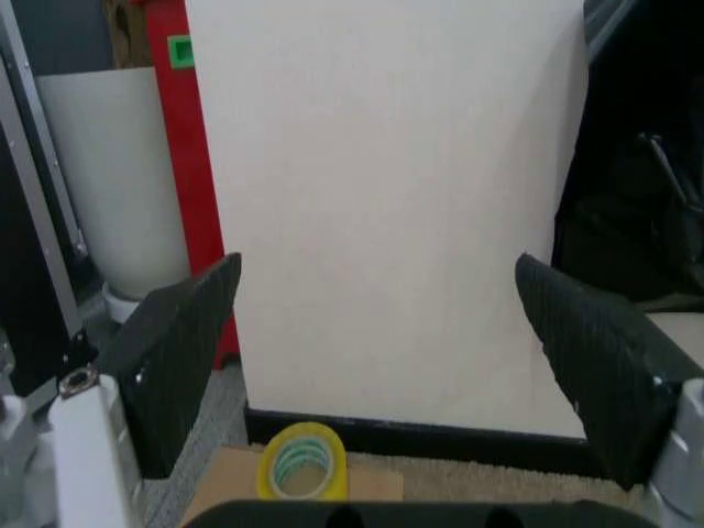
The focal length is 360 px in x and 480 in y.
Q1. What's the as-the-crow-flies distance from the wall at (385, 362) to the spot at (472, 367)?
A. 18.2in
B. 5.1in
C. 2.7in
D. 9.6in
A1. B

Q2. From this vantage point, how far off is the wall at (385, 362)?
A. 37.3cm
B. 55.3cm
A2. B

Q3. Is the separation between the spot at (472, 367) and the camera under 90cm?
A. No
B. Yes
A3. B

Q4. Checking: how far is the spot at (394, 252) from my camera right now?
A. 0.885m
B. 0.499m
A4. B

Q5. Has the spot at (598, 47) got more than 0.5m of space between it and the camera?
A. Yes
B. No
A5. B

